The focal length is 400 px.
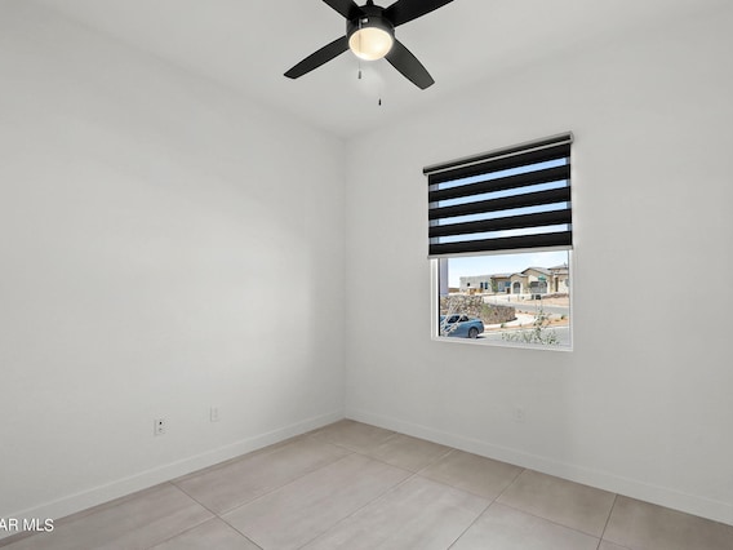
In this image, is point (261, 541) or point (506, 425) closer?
point (261, 541)

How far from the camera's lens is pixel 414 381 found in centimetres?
357

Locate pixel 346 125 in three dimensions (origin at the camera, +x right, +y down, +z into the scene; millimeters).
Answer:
(-193, -1458, 3914)

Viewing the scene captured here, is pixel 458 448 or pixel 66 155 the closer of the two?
pixel 66 155

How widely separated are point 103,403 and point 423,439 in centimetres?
240

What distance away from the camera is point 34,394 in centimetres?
227

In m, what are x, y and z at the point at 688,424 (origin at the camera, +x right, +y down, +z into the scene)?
(1.86, 0.86, 2.26)

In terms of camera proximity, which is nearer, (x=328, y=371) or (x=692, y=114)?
(x=692, y=114)

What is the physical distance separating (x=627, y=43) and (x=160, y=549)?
156 inches

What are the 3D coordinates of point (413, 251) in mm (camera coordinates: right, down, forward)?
(430, -218, 3623)

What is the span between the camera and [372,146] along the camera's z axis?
4.00m

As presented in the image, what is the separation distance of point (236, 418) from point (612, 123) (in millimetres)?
3451

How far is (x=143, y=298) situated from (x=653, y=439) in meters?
3.34

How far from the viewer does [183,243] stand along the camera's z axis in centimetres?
294

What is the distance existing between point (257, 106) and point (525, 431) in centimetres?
337

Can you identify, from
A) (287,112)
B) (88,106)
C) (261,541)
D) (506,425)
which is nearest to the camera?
(261,541)

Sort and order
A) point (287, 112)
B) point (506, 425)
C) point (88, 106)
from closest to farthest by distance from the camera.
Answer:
point (88, 106), point (506, 425), point (287, 112)

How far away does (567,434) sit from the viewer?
2.69m

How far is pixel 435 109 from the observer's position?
349 centimetres

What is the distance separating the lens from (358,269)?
161 inches

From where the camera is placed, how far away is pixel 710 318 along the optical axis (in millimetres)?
2223

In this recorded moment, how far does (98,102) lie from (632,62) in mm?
3394

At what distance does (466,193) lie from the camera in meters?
3.27
